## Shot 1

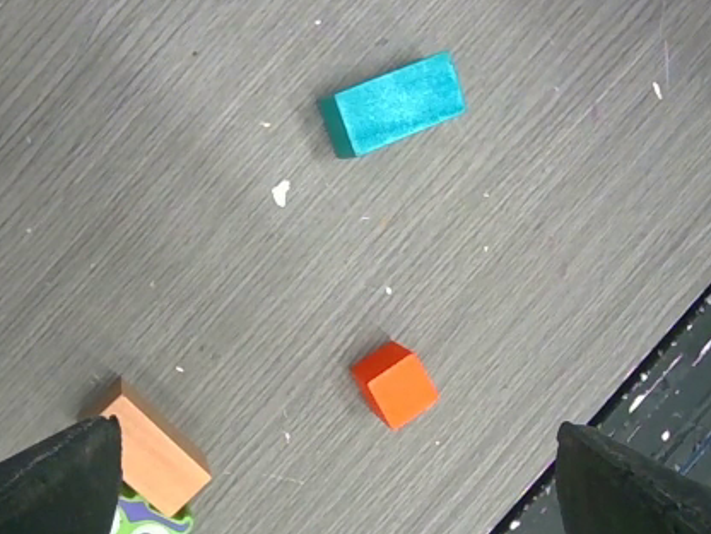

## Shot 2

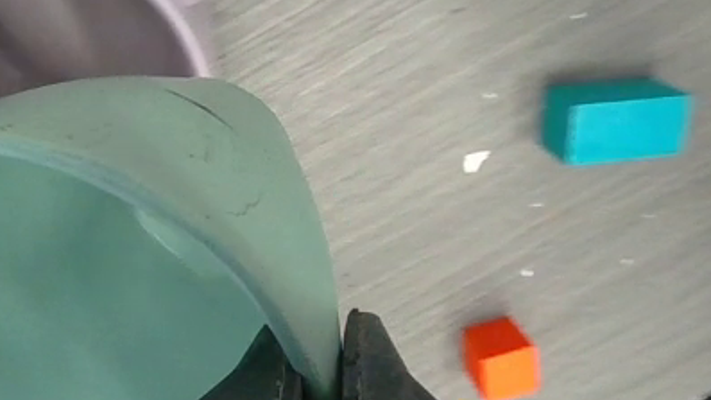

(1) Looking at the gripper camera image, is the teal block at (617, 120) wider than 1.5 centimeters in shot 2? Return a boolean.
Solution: true
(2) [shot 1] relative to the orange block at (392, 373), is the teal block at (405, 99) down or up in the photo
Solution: up
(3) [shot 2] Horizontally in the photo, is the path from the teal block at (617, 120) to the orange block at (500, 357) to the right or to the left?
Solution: left
